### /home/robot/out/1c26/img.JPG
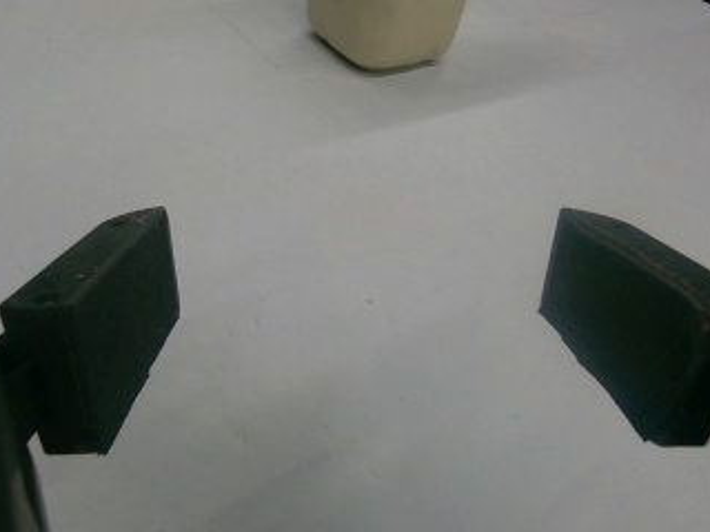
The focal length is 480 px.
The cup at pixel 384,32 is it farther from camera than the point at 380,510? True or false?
True.
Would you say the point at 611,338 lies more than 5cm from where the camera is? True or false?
True.
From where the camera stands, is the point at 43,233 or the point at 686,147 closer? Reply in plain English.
Comparing the point at 43,233 and the point at 686,147, the smaller distance from the camera belongs to the point at 43,233.
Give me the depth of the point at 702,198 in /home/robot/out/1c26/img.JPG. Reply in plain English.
The distance between the camera and the point at 702,198 in /home/robot/out/1c26/img.JPG comes out to 27.1cm.
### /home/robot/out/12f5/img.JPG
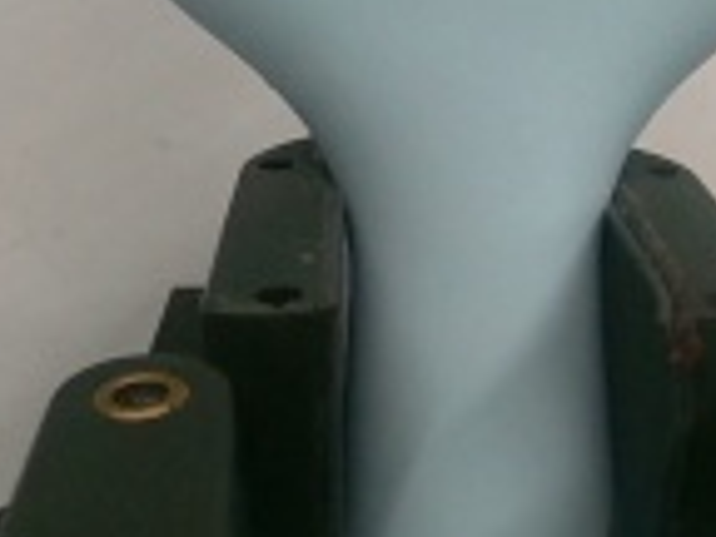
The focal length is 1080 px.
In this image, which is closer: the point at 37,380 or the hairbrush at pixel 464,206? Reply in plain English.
Weighing the point at 37,380 against the hairbrush at pixel 464,206 for camera distance, the nearer is the hairbrush at pixel 464,206.
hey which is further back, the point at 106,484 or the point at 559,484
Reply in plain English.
Depth comparison of the point at 106,484 and the point at 559,484: the farther is the point at 559,484.
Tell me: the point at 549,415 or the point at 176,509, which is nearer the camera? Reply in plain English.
In this photo, of the point at 549,415 and the point at 176,509, the one closer to the camera is the point at 176,509.
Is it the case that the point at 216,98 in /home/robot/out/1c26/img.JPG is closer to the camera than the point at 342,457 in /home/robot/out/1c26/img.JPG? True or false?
False.
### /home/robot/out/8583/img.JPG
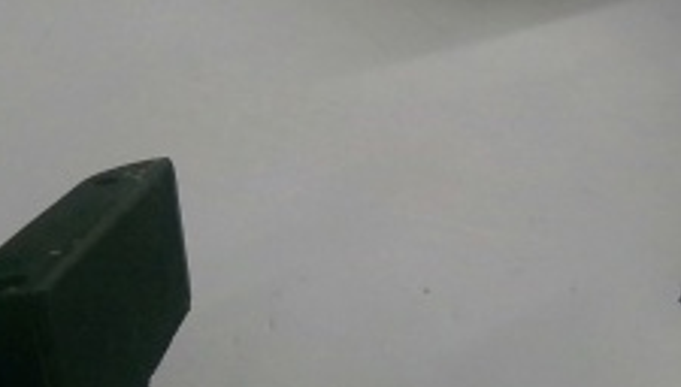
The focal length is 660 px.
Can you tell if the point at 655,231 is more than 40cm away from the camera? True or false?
False.
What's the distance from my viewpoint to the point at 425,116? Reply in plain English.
The distance between the camera and the point at 425,116 comes out to 23.3cm.
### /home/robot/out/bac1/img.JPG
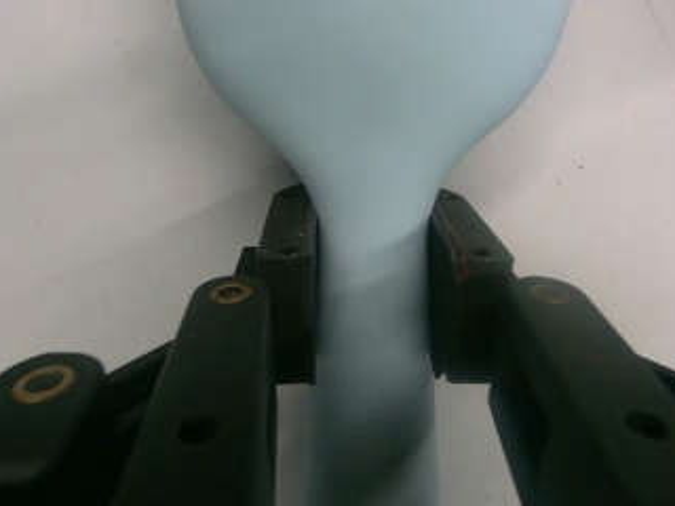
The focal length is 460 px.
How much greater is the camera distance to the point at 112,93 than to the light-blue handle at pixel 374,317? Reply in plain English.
The point at 112,93 sits deeper in the scene than the light-blue handle at pixel 374,317, by 2.7cm.
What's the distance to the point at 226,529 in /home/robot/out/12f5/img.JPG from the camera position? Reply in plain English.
The depth of the point at 226,529 in /home/robot/out/12f5/img.JPG is 6.5cm.
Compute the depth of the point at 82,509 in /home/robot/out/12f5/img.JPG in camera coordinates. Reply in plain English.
The depth of the point at 82,509 in /home/robot/out/12f5/img.JPG is 6.6cm.
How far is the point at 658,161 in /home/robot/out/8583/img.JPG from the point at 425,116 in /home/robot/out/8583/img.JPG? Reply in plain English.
distance from the point at 658,161 in /home/robot/out/8583/img.JPG to the point at 425,116 in /home/robot/out/8583/img.JPG is roughly 8.5cm
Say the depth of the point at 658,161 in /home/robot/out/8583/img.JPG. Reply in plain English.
The depth at the point at 658,161 in /home/robot/out/8583/img.JPG is 22.5cm.
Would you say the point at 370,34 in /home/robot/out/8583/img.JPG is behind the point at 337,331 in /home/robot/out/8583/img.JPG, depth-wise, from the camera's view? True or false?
True.
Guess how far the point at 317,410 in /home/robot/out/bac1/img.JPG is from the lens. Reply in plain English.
The distance between the lens and the point at 317,410 in /home/robot/out/bac1/img.JPG is 8.7cm.
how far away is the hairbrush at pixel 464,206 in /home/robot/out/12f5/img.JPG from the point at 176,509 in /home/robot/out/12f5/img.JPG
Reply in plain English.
Taking depth into account, the point at 176,509 in /home/robot/out/12f5/img.JPG and the hairbrush at pixel 464,206 in /home/robot/out/12f5/img.JPG are 4.0cm apart.
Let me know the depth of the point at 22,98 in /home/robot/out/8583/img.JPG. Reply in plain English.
The depth of the point at 22,98 in /home/robot/out/8583/img.JPG is 22.3cm.
